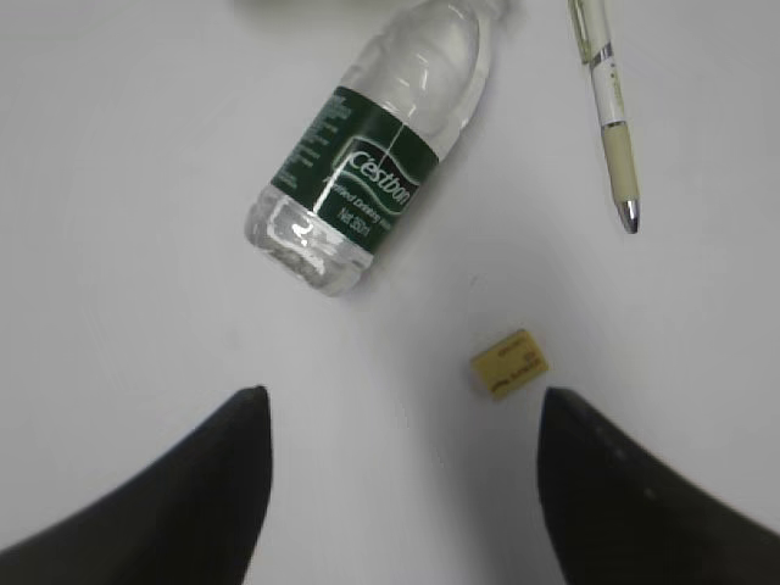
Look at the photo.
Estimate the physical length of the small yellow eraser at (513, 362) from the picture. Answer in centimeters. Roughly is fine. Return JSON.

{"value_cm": 3}

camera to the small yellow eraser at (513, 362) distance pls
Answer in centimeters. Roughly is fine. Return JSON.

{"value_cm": 29}

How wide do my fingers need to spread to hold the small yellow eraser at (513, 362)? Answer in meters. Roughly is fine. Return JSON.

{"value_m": 0.02}

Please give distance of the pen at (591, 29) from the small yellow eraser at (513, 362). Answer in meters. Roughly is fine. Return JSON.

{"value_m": 0.17}

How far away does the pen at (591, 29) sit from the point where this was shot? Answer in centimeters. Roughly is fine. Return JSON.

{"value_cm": 30}

